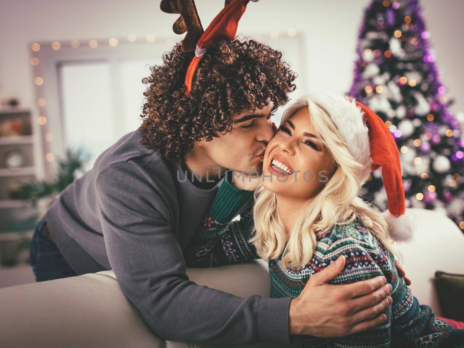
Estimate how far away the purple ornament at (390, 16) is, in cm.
336.1
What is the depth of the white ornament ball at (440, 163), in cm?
331.6
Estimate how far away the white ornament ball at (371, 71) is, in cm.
342.8
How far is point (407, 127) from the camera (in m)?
3.348
